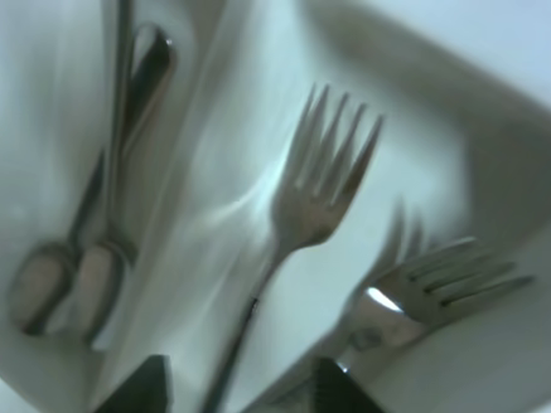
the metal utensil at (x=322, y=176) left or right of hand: right
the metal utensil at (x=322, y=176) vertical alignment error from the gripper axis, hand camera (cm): 2.9 up
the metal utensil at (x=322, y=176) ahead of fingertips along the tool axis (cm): 6.1
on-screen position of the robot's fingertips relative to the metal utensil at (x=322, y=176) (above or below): below
